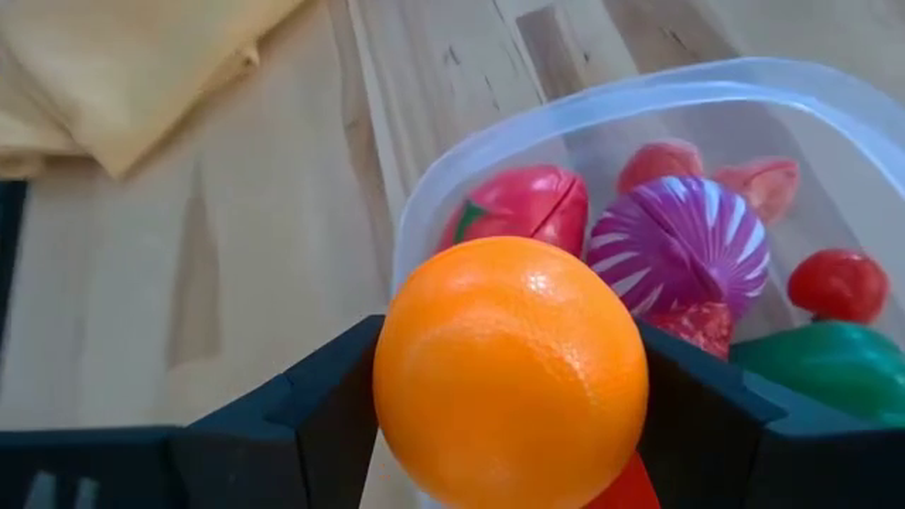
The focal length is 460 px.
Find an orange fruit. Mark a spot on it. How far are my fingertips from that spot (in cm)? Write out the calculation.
Where the fingertips would meet: pixel (501, 335), depth ≈ 10.9 cm
Orange fruit: pixel (511, 365), depth ≈ 7.4 cm
Forward = object depth - fingertip depth = 7.4 - 10.9 = -3.5 cm
Right of the fingertips ≈ -0.2 cm
Down from the fingertips ≈ -0.1 cm
Straight-line distance = √(forward² + right² + down²) = √((-3.5)² + (-0.2)² + (-0.1)²) = 3.5 cm
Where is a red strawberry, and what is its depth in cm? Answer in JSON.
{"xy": [699, 323], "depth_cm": 12.9}
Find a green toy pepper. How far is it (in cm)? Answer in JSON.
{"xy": [830, 359], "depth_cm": 12.7}
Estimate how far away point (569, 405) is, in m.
0.07
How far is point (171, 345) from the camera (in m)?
0.22
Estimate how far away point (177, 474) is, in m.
0.04
